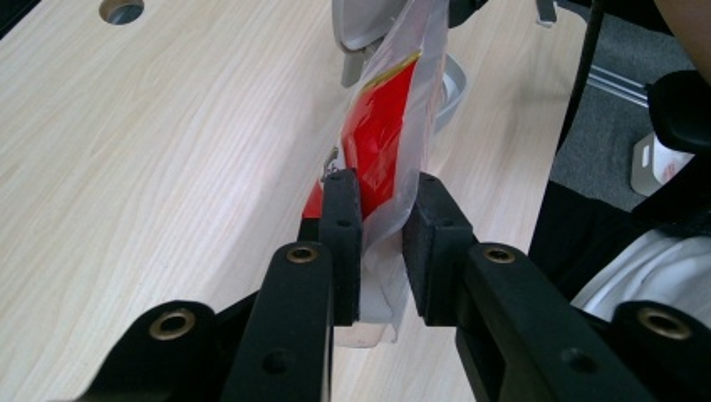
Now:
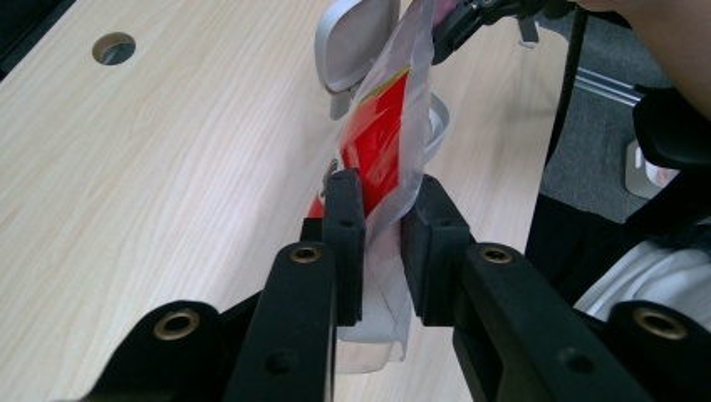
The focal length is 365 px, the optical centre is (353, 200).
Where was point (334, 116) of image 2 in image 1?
[346, 83]
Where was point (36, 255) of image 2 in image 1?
[35, 210]
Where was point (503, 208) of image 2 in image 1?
[513, 186]
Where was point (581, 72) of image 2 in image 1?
[591, 68]
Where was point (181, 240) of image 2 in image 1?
[185, 202]
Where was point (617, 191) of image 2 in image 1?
[622, 190]
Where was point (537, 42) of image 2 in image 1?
[554, 22]
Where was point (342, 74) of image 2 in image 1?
[360, 32]
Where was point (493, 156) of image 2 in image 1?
[505, 134]
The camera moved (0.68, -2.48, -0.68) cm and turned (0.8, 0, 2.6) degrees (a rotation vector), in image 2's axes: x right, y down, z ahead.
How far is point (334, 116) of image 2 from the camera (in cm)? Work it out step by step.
Same point in image 1: (346, 83)
Lens distortion: small
Without the rotation = (346, 83) rotated by (-0.8, 0, -2.6) degrees = (341, 89)
Parallax in y = 89 − 116 = -27 px
Pixels from centre = 89 − 200 = -111 px
Depth = (focal length × move down − pixels from centre × move ahead) ÷ parallax = (365 × (-2.48) − (-111) × (-0.68)) ÷ (-27) = (-905.2 − 75.48) ÷ (-27) = -980.68 ÷ (-27) = 36.3 cm
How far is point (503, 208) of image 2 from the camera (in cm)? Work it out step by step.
Same point in image 1: (513, 186)
Lens distortion: small
Without the rotation = (513, 186) rotated by (-0.8, 0, -2.6) degrees = (512, 184)
Parallax in y = 184 − 208 = -24 px
Pixels from centre = 184 − 200 = -16 px
Depth = (focal length × move down − pixels from centre × move ahead) ÷ parallax = (365 × (-2.48) − (-16) × (-0.68)) ÷ (-24) = (-905.2 − 10.88) ÷ (-24) = -916.08 ÷ (-24) = 38.2 cm
